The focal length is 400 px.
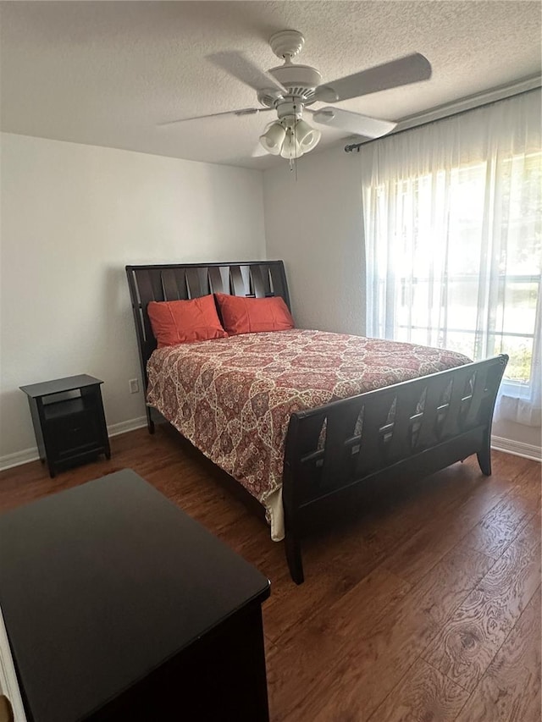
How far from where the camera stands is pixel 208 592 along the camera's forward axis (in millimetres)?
630

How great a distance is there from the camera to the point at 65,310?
10.2ft

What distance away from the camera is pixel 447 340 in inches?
115

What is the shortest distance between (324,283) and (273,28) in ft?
7.43

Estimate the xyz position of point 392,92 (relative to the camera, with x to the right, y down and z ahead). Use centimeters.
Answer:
(74, -164, 243)

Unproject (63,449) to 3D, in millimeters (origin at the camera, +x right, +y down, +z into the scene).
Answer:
(-1453, 621, 2781)

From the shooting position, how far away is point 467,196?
2.67 meters

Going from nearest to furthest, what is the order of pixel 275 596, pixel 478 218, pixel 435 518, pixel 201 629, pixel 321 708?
pixel 201 629, pixel 321 708, pixel 275 596, pixel 435 518, pixel 478 218

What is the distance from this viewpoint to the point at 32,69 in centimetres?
191

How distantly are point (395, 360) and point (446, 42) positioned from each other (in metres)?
1.57

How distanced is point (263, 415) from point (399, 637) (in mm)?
985

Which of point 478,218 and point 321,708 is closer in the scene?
point 321,708

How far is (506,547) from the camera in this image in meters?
1.87

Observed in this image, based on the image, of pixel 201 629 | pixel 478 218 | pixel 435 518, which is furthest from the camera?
pixel 478 218

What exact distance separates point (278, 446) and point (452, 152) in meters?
2.35

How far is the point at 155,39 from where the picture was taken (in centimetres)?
172

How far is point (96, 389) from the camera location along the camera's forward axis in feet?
9.36

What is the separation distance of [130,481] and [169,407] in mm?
1931

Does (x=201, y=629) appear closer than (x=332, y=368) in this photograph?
Yes

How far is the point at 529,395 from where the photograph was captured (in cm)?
260

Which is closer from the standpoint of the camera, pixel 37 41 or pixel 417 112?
pixel 37 41

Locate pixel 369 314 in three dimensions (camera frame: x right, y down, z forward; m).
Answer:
(0.85, -0.40, 3.42)

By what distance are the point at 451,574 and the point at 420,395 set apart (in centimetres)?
79
